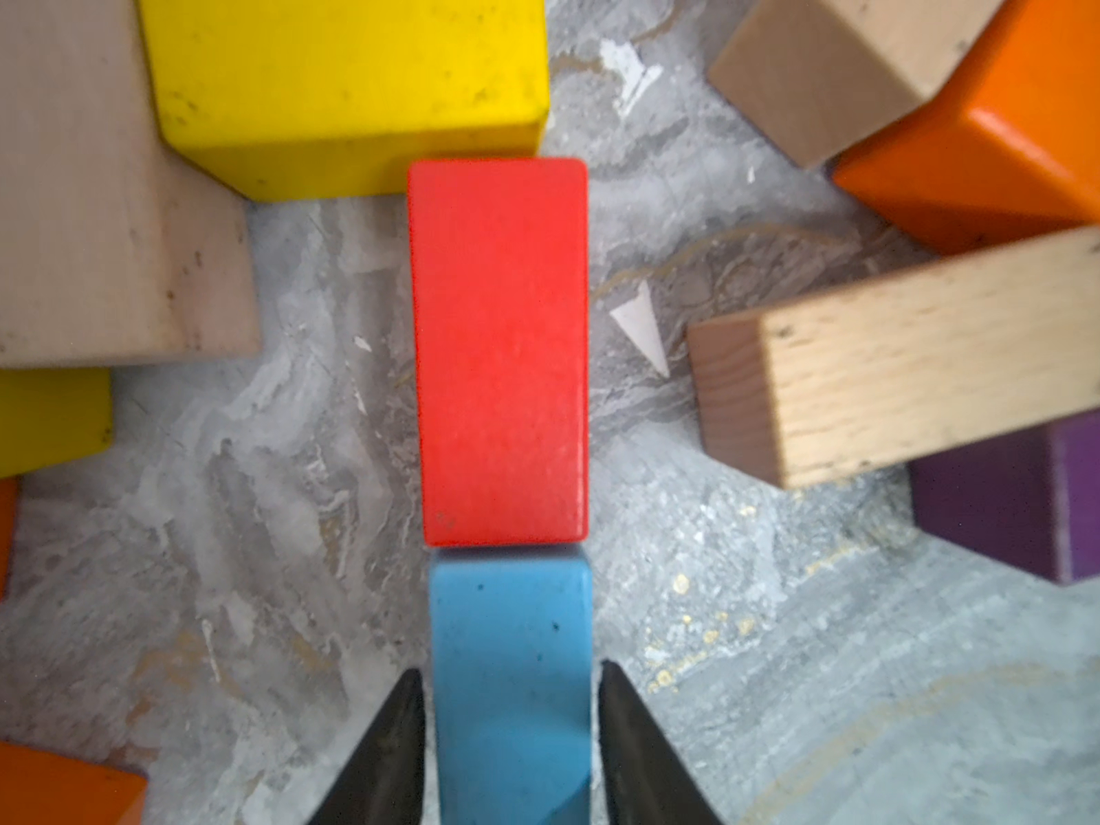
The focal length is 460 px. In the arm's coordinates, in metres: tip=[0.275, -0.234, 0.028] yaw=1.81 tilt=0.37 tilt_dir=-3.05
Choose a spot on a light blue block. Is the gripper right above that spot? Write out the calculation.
Light blue block: pixel (509, 614)
Going straight down, the gripper lands at: (511, 683)
Offset right in the picture ≈ -0.001 m
Offset up in the picture ≈ 0.021 m
Picture right, in the arm's axes = (cos(yaw), sin(yaw)) = (cos(1.81), sin(1.81)) = (-0.237, 0.972)
Picture up, in the arm's axes = (-sin(yaw), cos(yaw)) = (-0.972, -0.237)
Move = offset right × picture right + offset up × picture up = -0.001 × (-0.237, 0.972) + 0.021 × (-0.972, -0.237) = (-0.020, -0.006) m
Goal = tip + move = (0.275, -0.234) + (-0.020, -0.006) = (0.255, -0.240) m
Length of the move = √((-0.020)² + (-0.006)²) = 0.021 m
Lined up (within 0.02 m)? 0.021 ≥ 0.02, so no
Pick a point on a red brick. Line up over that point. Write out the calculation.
Red brick: pixel (498, 351)
Going straight down, the gripper lands at: (511, 683)
Offset right in the picture ≈ -0.003 m
Offset up in the picture ≈ 0.063 m
Picture right, in the arm's axes = (cos(yaw), sin(yaw)) = (cos(1.81), sin(1.81)) = (-0.237, 0.972)
Picture up, in the arm's axes = (-sin(yaw), cos(yaw)) = (-0.972, -0.237)
Move = offset right × picture right + offset up × picture up = -0.003 × (-0.237, 0.972) + 0.063 × (-0.972, -0.237) = (-0.061, -0.018) m
Goal = tip + move = (0.275, -0.234) + (-0.061, -0.018) = (0.214, -0.252) m
Length of the move = √((-0.061)² + (-0.018)²) = 0.064 m
Lined up before moving (within 0.02 m)? 0.064 ≥ 0.02, so no
